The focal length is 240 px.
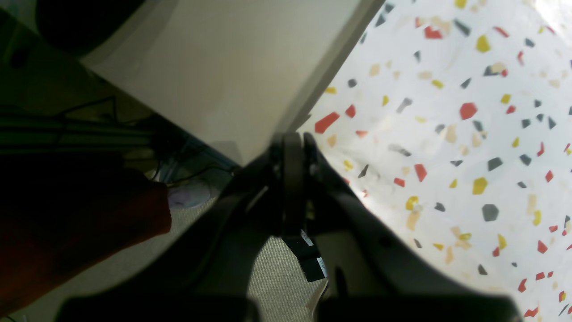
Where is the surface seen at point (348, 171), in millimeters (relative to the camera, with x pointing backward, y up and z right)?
(-186, -6, 44)

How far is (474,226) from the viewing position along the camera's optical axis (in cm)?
19.1

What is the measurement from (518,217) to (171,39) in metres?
0.309

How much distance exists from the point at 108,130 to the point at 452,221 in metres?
0.693

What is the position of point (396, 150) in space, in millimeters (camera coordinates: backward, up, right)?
(-188, 10, 82)

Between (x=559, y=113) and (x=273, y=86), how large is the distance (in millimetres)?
223

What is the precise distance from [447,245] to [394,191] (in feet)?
0.200

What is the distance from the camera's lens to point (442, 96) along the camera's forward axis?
0.185 m

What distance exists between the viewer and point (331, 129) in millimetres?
182

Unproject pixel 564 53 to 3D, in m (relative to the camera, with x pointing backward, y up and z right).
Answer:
(-0.181, 0.084, 0.210)

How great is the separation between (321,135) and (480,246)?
0.510 feet

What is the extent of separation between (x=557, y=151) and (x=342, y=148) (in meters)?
0.170

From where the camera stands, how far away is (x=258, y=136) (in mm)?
190

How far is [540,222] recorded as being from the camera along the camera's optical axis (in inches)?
7.52

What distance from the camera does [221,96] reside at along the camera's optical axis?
190 mm

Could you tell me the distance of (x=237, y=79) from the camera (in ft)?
0.619

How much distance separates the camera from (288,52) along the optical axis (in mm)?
186

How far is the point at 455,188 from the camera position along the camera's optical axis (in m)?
0.190
